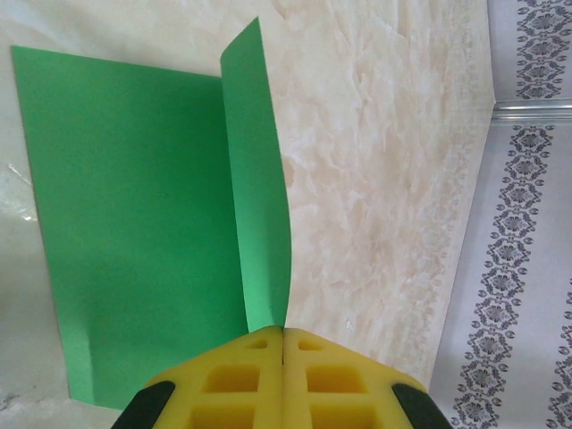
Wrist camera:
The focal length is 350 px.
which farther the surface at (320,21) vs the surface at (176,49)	The surface at (320,21).
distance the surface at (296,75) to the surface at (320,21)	3.7 centimetres.
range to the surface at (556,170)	67.5 centimetres.
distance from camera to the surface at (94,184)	10.5 centimetres.
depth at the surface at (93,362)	11.3 centimetres.
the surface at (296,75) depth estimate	17.7 centimetres.
